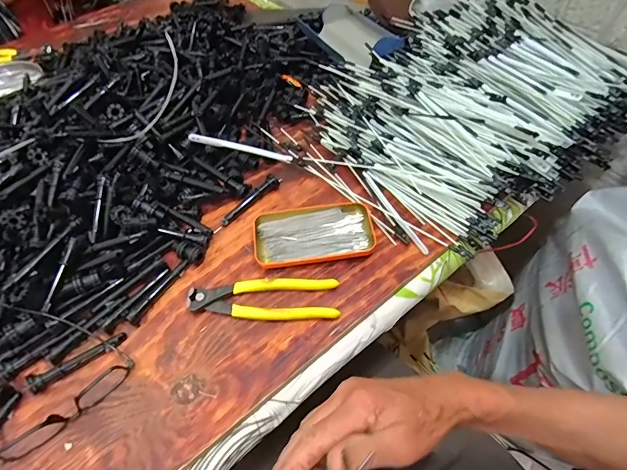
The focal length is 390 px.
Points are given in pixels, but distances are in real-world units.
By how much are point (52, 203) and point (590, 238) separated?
0.755m

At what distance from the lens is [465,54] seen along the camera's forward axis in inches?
23.04

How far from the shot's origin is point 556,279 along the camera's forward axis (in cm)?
70.8

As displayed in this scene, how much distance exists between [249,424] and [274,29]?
2.270ft

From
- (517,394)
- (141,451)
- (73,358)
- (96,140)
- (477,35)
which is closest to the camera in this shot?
(517,394)

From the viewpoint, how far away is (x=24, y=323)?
41.3 centimetres

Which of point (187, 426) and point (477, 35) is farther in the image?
point (477, 35)

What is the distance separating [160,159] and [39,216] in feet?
0.541

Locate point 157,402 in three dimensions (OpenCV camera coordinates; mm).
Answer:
(-155, 166, 391)

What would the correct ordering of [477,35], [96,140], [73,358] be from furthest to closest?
[477,35], [96,140], [73,358]

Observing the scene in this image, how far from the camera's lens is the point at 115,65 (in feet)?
2.037

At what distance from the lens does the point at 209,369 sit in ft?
1.329

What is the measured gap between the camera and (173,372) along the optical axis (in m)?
0.407

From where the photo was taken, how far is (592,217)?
25.23 inches

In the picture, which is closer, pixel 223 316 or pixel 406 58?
pixel 223 316

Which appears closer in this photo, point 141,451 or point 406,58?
point 141,451

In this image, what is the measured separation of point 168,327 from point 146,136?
10.57 inches

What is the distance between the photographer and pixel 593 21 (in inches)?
25.76

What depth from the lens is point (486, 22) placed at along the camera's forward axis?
0.619 m

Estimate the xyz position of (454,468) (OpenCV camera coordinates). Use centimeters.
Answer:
(17.3, 28.7, 48.4)

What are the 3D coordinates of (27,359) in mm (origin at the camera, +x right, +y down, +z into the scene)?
(-295, 128, 406)

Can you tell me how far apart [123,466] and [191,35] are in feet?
2.058

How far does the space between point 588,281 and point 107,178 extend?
27.65 inches
